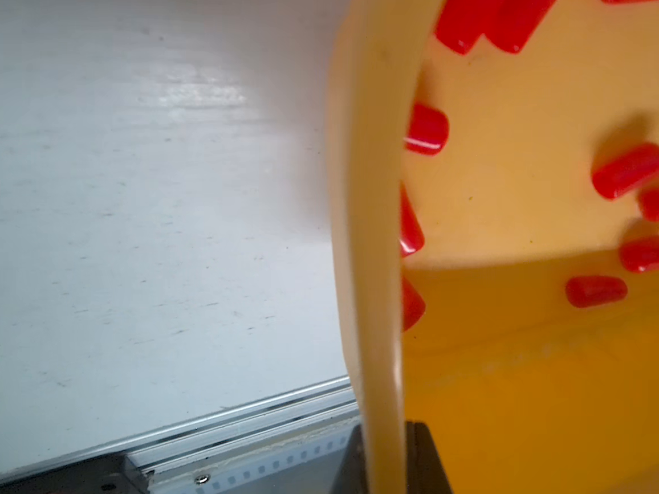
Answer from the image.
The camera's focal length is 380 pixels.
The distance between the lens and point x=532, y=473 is 0.127 meters.
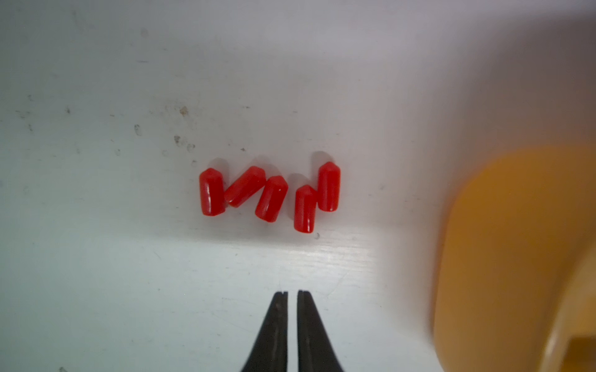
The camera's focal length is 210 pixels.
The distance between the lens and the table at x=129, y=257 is 0.127 meters.
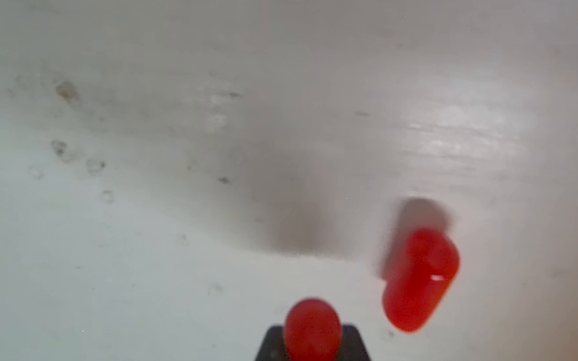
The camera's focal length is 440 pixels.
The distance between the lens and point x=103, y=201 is 0.106 meters.
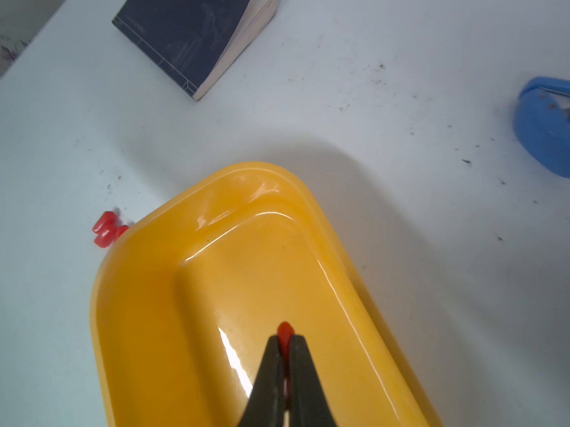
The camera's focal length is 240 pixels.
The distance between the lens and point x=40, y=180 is 0.282 meters.
